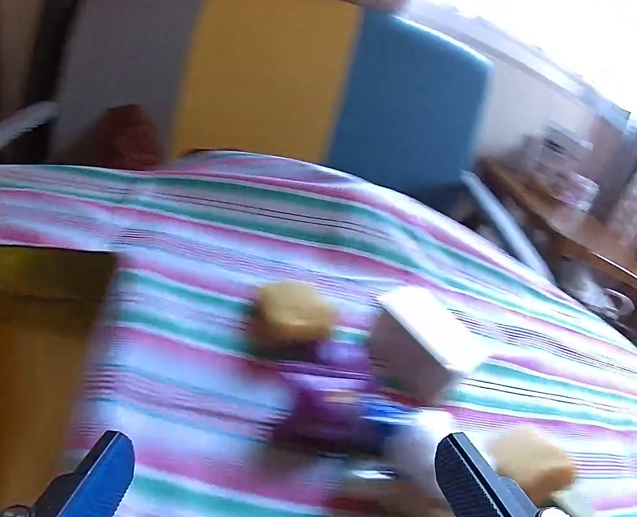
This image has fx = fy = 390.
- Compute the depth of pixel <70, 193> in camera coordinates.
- 426 millimetres
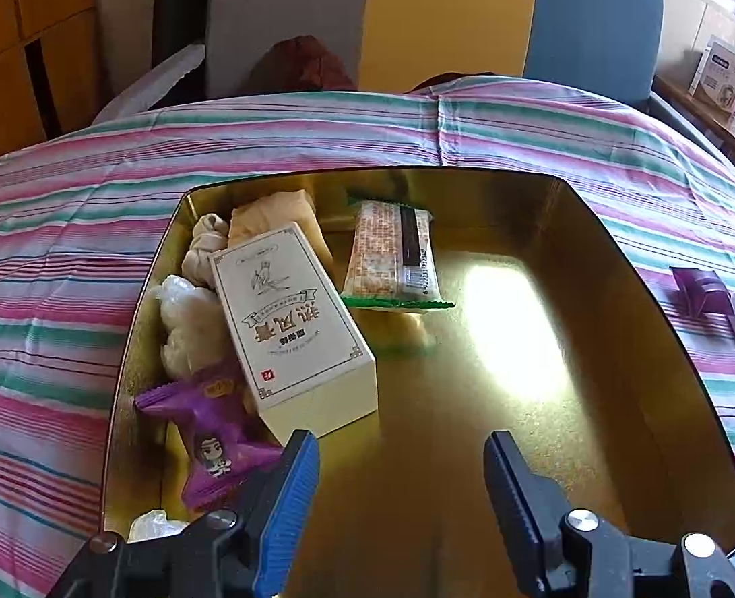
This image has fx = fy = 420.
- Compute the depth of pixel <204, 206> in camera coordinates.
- 265 millimetres
